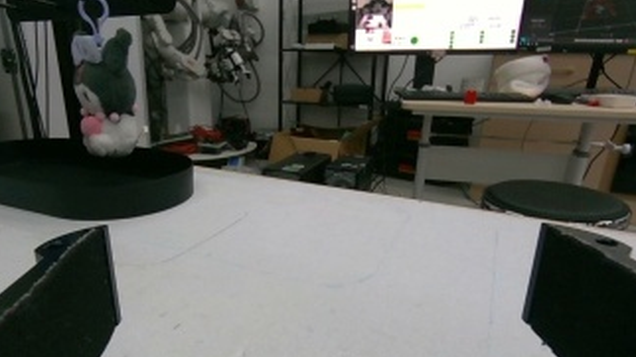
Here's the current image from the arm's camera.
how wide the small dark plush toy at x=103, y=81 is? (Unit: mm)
55 mm
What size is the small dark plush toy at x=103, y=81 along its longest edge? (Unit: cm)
9.9 cm
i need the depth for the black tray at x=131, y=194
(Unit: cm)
36.9 cm
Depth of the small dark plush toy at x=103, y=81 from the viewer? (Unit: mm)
417 mm
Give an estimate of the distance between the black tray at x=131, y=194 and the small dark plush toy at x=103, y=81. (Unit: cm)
13.0 cm
